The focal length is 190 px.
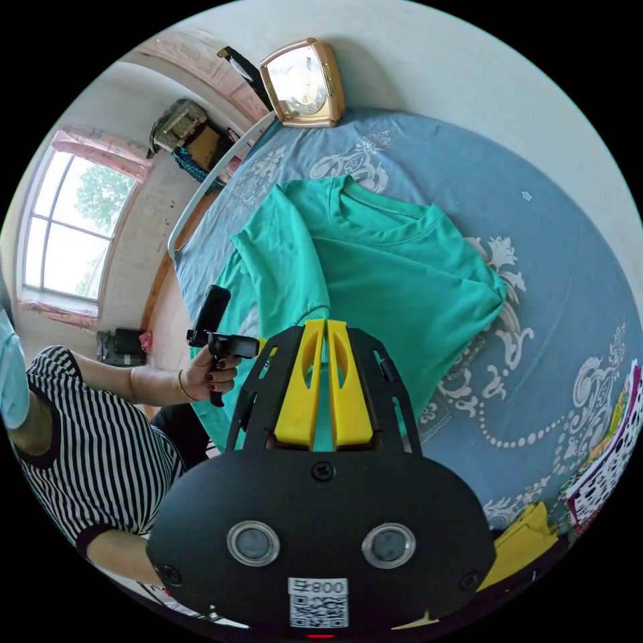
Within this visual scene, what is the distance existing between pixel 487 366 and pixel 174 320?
10.640ft

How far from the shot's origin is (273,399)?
0.228 ft

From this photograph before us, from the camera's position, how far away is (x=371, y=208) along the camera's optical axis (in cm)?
35.1

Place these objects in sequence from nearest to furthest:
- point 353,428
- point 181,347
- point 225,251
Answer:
point 353,428, point 225,251, point 181,347

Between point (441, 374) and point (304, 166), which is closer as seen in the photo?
point (441, 374)

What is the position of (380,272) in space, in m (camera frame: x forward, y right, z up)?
(0.335, 0.105, 0.099)

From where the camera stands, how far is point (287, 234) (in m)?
0.45

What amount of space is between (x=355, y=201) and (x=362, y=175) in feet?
0.34

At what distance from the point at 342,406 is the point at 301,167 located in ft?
2.27

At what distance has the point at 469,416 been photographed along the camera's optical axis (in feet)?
0.78

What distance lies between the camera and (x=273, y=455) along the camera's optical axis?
4.7 cm

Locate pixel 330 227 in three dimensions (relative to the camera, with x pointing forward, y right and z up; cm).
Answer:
(39.9, 1.4, 22.7)

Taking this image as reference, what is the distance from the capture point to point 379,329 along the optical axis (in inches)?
12.85

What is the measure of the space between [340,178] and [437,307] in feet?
1.27

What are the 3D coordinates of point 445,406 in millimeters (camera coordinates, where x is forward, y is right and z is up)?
(262, 206, -137)

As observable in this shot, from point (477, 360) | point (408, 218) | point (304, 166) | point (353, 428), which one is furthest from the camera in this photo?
point (304, 166)

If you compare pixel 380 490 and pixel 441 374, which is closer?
pixel 380 490

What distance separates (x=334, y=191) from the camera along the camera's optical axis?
40.0cm

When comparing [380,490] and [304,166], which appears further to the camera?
[304,166]

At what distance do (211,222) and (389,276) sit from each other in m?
0.85

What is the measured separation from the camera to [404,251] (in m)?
0.32

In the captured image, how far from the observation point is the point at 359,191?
0.37 metres

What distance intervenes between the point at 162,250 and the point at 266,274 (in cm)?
361.8
